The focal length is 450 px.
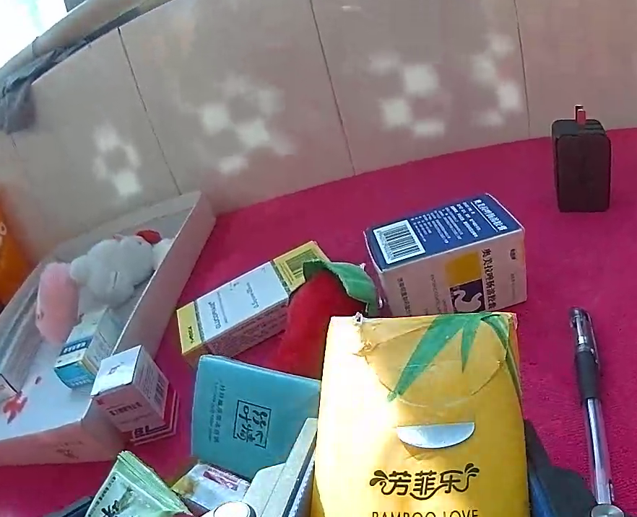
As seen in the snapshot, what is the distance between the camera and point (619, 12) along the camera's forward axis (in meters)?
0.349

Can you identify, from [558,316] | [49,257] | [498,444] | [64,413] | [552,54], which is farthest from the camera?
[49,257]

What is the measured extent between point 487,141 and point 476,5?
0.153m

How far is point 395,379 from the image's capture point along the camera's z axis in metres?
0.102

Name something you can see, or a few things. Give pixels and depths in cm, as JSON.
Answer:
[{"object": "black block", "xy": [580, 164], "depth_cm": 27.8}, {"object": "pen", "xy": [591, 401], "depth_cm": 16.3}, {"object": "green packet", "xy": [132, 503], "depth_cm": 15.5}]

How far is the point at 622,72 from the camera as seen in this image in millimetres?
384

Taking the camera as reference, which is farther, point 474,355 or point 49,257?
point 49,257

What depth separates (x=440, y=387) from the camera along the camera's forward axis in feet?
0.317

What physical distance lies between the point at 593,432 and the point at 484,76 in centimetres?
37.6

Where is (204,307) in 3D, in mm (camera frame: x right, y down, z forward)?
(-82, 33, 310)

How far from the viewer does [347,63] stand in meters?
0.420

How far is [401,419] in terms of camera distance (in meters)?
0.094

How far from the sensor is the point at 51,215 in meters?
0.516

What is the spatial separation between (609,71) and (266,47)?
365mm

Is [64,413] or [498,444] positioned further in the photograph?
[64,413]

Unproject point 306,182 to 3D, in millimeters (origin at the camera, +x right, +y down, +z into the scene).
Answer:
(-15, -84, 488)

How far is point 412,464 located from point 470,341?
0.112 feet

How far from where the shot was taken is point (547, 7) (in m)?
0.363
